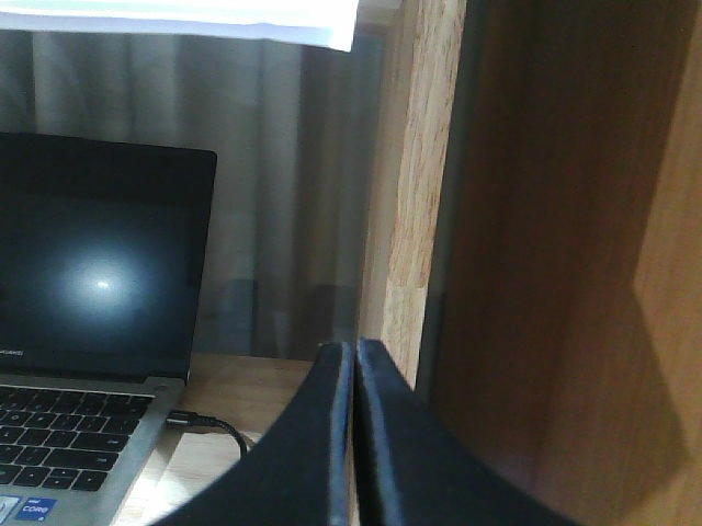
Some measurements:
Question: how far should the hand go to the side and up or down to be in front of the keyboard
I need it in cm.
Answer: left 20.2 centimetres, then down 19.8 centimetres

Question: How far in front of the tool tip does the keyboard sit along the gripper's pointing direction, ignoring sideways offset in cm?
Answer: 21.6 centimetres

